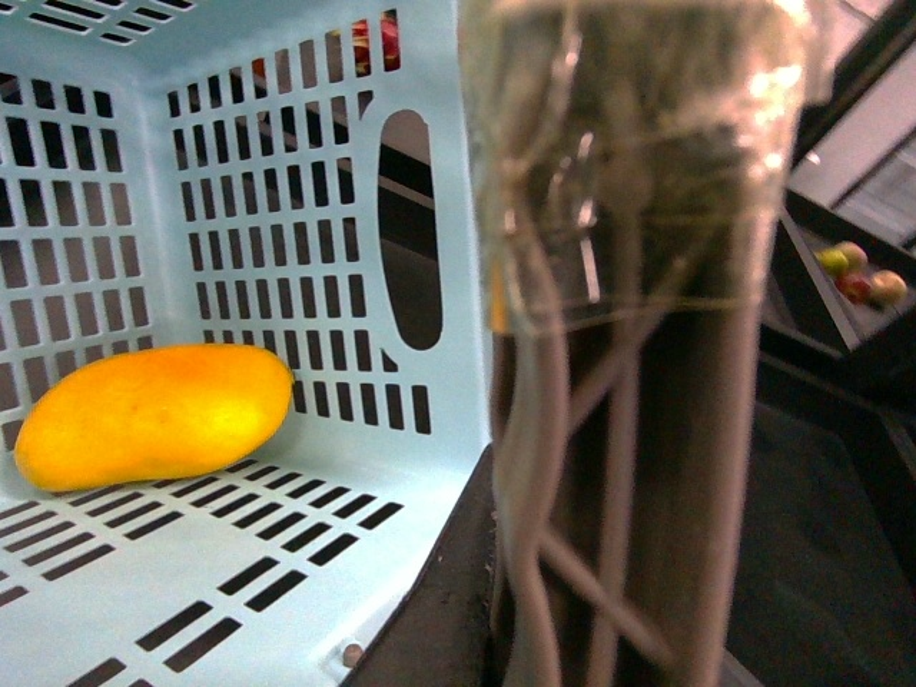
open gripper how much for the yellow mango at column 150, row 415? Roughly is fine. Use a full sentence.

The yellow mango at column 150, row 415 measures 6 cm across.

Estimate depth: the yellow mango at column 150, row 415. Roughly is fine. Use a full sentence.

From where the picture was taken, the yellow mango at column 150, row 415 is about 26 cm away.

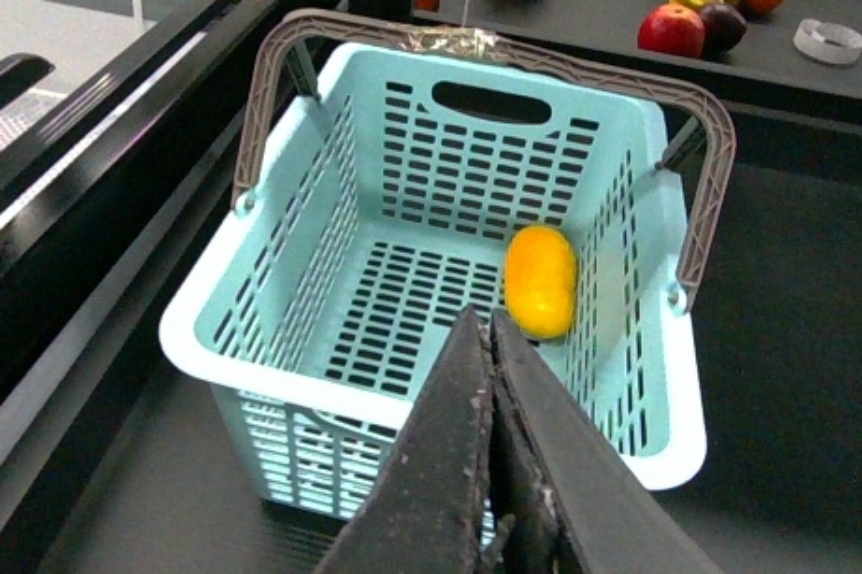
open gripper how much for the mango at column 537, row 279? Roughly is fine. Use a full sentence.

The mango at column 537, row 279 measures 6 cm across.

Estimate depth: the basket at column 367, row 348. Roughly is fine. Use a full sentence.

From where the picture was taken, the basket at column 367, row 348 is about 63 cm away.

